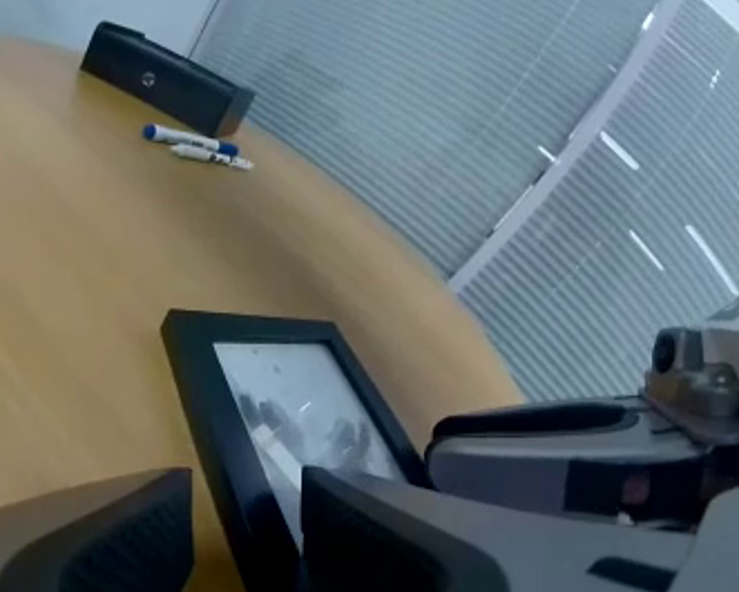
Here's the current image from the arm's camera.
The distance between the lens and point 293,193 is 471 millimetres.
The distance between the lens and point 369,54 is 810 millimetres.
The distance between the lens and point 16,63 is 230 millimetres.
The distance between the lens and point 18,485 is 54 millimetres.
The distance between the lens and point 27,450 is 62 millimetres.
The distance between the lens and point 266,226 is 312 millimetres.
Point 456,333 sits 492 millimetres from the camera.
